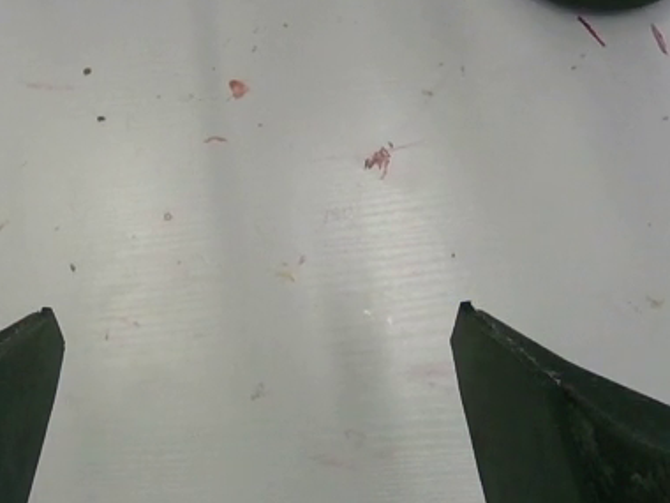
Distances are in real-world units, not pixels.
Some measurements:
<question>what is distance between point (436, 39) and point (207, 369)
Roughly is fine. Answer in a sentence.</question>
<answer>The estimated distance from point (207, 369) to point (436, 39) is 23 cm.</answer>
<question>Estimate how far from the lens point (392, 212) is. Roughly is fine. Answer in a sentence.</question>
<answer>Seen from the camera, point (392, 212) lies at a depth of 37 cm.</answer>
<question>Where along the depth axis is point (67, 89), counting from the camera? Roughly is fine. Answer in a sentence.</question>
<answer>Point (67, 89) appears at a camera distance of 40 cm.</answer>
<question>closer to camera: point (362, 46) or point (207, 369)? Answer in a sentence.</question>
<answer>In this photo, of point (362, 46) and point (207, 369), the one closer to the camera is point (207, 369).</answer>
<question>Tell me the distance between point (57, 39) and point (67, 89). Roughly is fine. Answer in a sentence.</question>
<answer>The distance from point (57, 39) to point (67, 89) is 4 cm.</answer>
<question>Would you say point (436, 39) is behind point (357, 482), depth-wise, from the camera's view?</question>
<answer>Yes.</answer>
